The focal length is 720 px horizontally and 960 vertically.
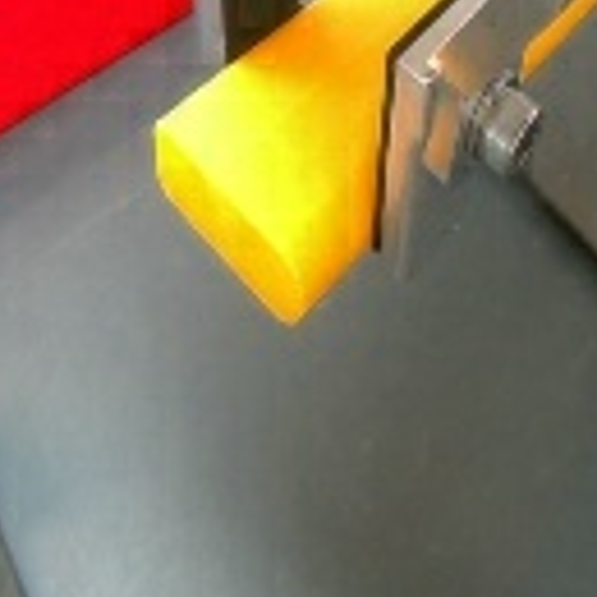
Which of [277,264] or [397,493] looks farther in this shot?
[397,493]

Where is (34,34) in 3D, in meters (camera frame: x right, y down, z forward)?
(-0.106, -0.080, 0.285)

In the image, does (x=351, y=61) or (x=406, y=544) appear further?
(x=406, y=544)

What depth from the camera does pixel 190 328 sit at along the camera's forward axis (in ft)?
0.822

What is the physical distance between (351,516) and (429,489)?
0.025m

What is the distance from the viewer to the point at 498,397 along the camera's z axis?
23.7 cm

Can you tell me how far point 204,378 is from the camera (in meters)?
0.241

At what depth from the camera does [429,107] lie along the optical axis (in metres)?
0.106

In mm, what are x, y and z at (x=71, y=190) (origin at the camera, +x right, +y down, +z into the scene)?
(-90, -32, 281)

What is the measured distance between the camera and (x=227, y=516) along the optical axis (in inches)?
8.60

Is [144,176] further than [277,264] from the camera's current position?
Yes

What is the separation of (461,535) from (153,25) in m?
0.213

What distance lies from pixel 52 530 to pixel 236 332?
0.076 m

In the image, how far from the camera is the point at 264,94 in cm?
13.5

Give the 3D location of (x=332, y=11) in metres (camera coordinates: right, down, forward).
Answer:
(0.007, -0.045, 0.148)

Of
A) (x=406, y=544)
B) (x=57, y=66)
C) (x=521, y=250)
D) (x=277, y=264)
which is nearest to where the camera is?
(x=277, y=264)

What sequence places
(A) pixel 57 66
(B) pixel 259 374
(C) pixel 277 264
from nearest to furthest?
(C) pixel 277 264 → (B) pixel 259 374 → (A) pixel 57 66

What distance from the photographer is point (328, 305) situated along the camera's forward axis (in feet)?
0.836

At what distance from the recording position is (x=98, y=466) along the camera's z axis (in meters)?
0.226

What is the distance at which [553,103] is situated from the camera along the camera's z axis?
0.875 ft

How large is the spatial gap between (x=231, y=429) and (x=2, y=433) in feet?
0.244

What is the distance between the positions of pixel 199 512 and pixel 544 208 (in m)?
0.156
